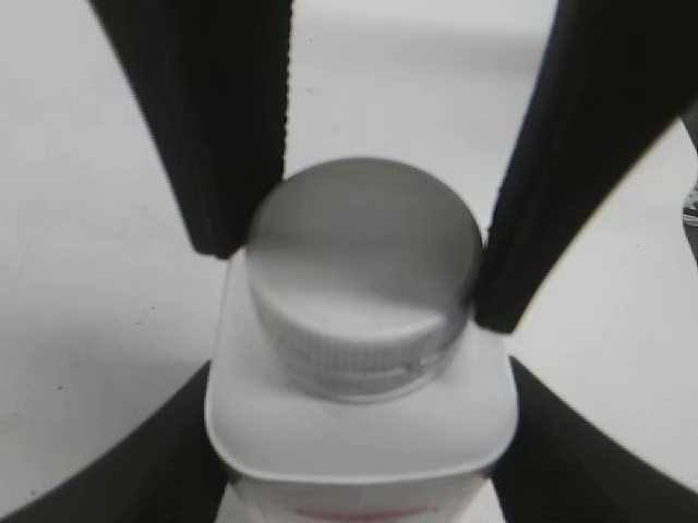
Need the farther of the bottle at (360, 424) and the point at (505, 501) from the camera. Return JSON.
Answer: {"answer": "point at (505, 501)"}
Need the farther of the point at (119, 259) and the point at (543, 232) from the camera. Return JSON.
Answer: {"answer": "point at (119, 259)"}
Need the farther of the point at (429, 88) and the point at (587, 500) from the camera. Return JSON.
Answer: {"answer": "point at (429, 88)"}
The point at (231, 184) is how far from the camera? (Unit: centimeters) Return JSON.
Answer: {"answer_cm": 7.9}
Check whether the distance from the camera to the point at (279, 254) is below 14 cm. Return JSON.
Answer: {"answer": true}
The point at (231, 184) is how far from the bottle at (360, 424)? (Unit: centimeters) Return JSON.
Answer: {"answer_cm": 4.3}
